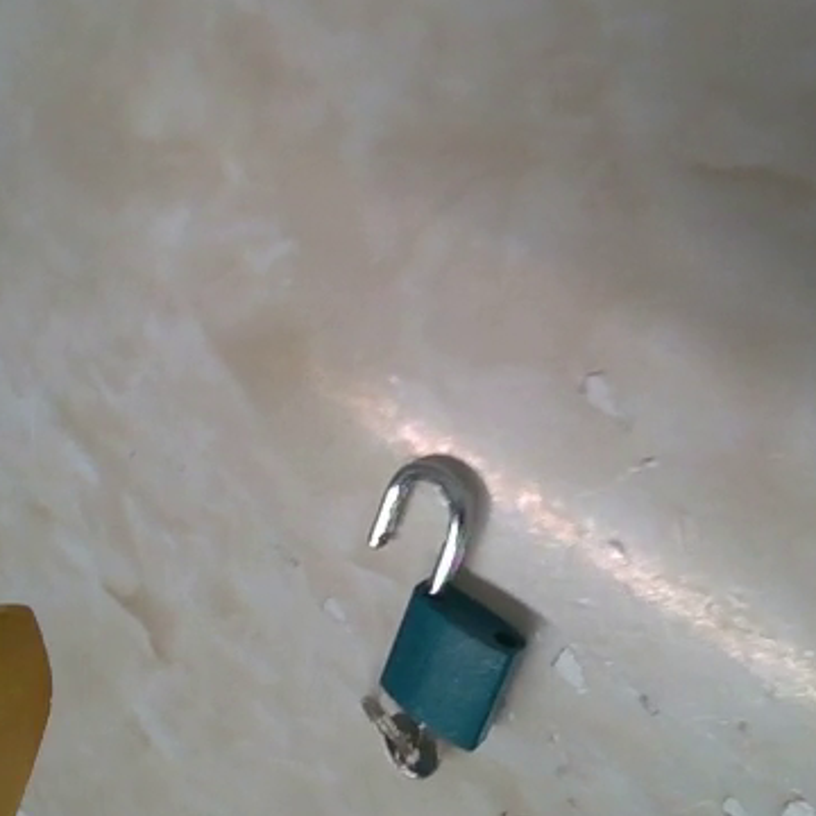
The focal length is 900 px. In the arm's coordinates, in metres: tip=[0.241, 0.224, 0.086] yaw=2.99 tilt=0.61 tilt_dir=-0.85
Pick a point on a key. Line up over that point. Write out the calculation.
Key: pixel (404, 746)
Going straight down, the gripper lands at: (670, 481)
Error right in the picture ≈ -0.055 m
Error up in the picture ≈ -0.062 m
Picture right, in the arm's axes = (cos(yaw), sin(yaw)) = (cos(2.99), sin(2.99)) = (-0.989, 0.151)
Picture up, in the arm's axes = (-sin(yaw), cos(yaw)) = (-0.151, -0.989)
Move = error right * picture right + error up * picture up = -0.055 * (-0.989, 0.151) + (-0.062) * (-0.151, -0.989) = (0.064, 0.053) m
New position = tip + move = (0.241, 0.224) + (0.064, 0.053) = (0.305, 0.277) m
Length of the move = sqrt(0.064^2 + 0.053^2) = 0.083 m
Lined up before the move (within 0.02 m)? 0.083 >= 0.02, so no
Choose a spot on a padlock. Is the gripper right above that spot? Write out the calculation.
Padlock: pixel (452, 660)
Going straight down, the gripper lands at: (670, 481)
Error right in the picture ≈ -0.040 m
Error up in the picture ≈ -0.037 m
Picture right, in the arm's axes = (cos(yaw), sin(yaw)) = (cos(2.99), sin(2.99)) = (-0.989, 0.151)
Picture up, in the arm's axes = (-sin(yaw), cos(yaw)) = (-0.151, -0.989)
Move = error right * picture right + error up * picture up = -0.040 * (-0.989, 0.151) + (-0.037) * (-0.151, -0.989) = (0.045, 0.031) m
New position = tip + move = (0.241, 0.224) + (0.045, 0.031) = (0.286, 0.255) m
Length of the move = sqrt(0.045^2 + 0.031^2) = 0.055 m
Lined up (within 0.02 m)? 0.055 >= 0.02, so no
